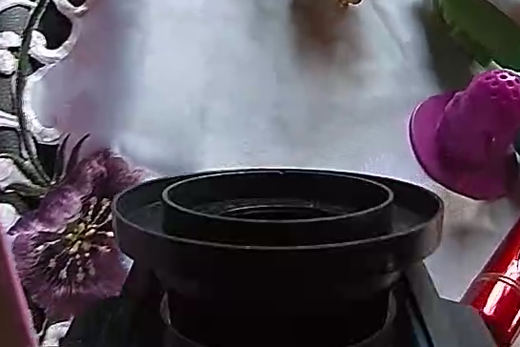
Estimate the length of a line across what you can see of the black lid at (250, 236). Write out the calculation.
True size ≈ 5.5 cm
Opposite edges: (116, 236), (439, 236)
Apparent size = 439 − 116 = 323 px
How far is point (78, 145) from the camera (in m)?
0.201
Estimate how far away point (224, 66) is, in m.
0.239
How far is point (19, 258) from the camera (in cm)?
17.1
